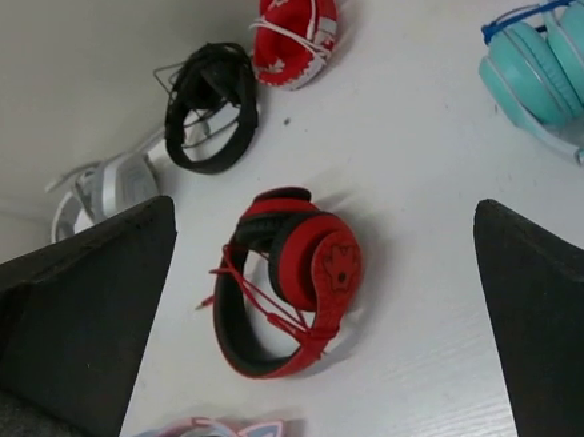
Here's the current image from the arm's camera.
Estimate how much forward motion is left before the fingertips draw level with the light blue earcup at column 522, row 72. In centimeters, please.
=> Still 20.4 centimeters.
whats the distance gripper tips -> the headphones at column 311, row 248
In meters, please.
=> approx 0.306 meters
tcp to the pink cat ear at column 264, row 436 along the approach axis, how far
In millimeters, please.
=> Around 18 millimeters forward.
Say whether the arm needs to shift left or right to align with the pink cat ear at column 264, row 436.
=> Left, I think.
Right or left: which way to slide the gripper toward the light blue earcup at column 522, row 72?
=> For the light blue earcup at column 522, row 72, it's right.
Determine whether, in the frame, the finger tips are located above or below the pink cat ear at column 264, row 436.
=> The finger tips appear above the pink cat ear at column 264, row 436 in the frame.
